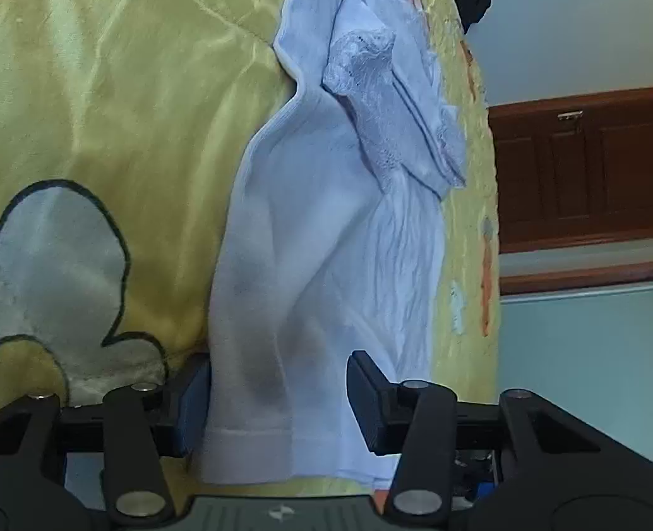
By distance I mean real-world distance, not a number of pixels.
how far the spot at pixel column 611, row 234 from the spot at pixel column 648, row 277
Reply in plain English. The spot at pixel column 611, row 234 and the spot at pixel column 648, row 277 sit about 123.4 centimetres from each other.
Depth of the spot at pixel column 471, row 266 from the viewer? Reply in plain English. In camera coordinates, the spot at pixel column 471, row 266 has a depth of 65.7 centimetres.
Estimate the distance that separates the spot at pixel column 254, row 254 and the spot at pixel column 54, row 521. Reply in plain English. The direct distance between the spot at pixel column 254, row 254 and the spot at pixel column 54, row 521 works out to 12.9 centimetres.
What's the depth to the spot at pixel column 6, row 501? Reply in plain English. The spot at pixel column 6, row 501 is at a depth of 5.1 centimetres.
